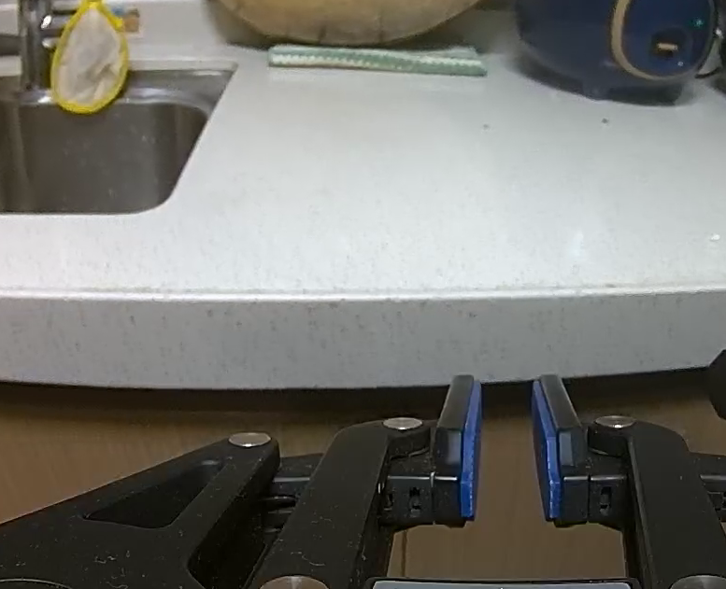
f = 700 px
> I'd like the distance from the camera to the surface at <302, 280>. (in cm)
34.5 cm
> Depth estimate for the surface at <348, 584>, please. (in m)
0.067 m
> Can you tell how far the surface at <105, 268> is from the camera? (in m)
0.349 m
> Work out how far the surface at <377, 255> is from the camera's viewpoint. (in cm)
36.9 cm
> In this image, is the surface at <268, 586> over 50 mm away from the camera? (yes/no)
yes
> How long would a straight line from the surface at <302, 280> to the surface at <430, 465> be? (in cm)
24.7 cm
